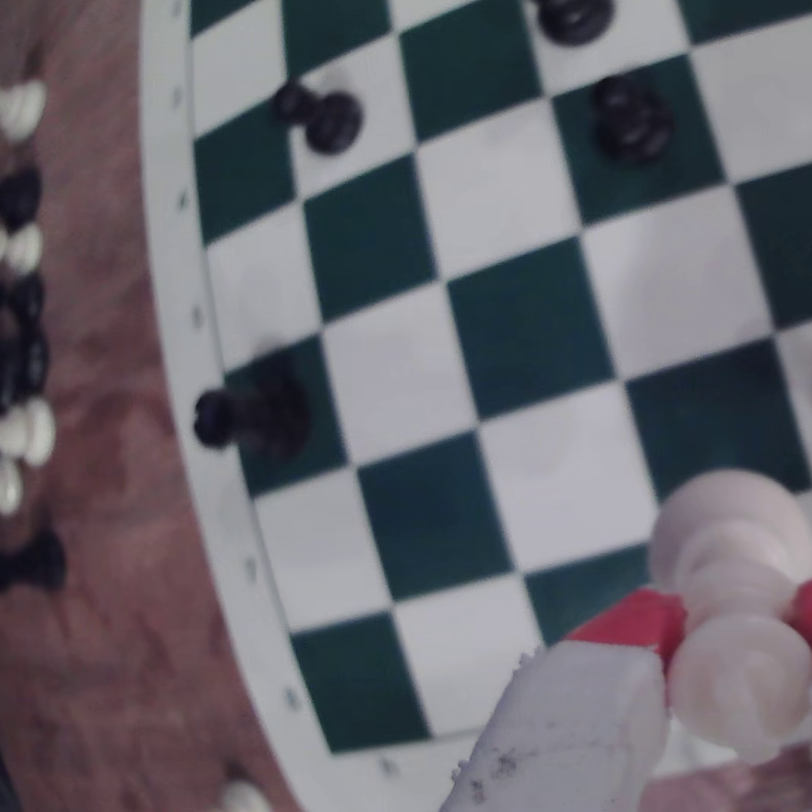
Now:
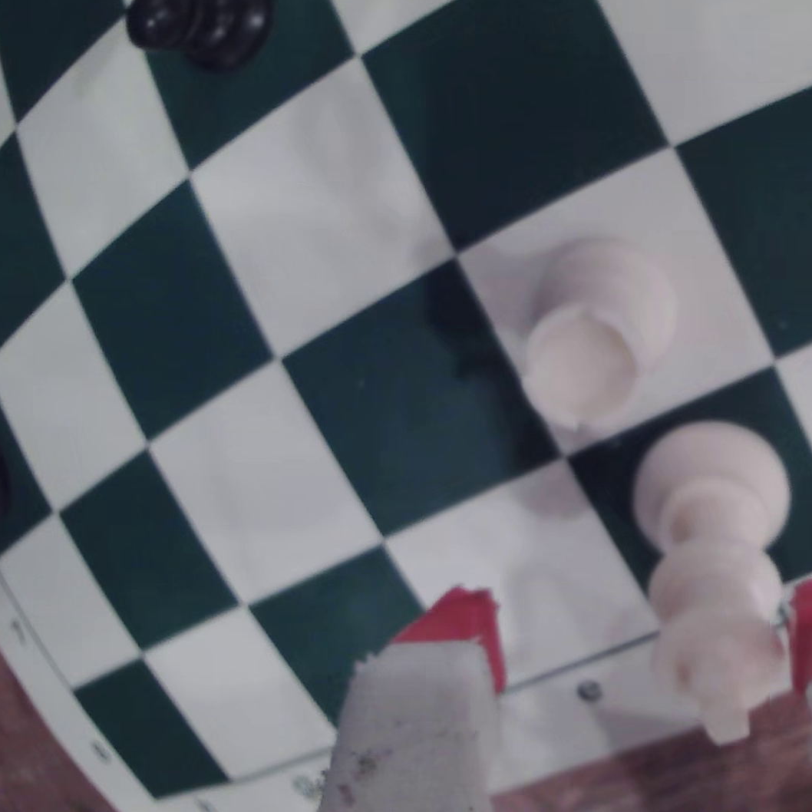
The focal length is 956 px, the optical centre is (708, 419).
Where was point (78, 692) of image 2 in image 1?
[295, 637]
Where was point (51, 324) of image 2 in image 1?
[410, 311]
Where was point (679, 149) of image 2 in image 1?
out of view
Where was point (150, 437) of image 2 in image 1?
[482, 419]
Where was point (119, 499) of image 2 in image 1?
[428, 468]
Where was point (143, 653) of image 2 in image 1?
[387, 610]
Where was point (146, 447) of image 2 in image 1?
[475, 427]
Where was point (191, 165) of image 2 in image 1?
[584, 224]
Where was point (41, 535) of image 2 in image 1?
[324, 484]
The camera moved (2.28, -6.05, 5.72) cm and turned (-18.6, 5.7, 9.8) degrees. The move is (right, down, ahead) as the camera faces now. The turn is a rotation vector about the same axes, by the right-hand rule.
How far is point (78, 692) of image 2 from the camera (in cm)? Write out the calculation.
In image 1: (295, 637)
Lens distortion: too large to triangulate
Estimated depth ≈ 16.5 cm
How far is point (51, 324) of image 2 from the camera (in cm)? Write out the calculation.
In image 1: (410, 311)
Lens distortion: too large to triangulate
Estimated depth ≈ 13.6 cm
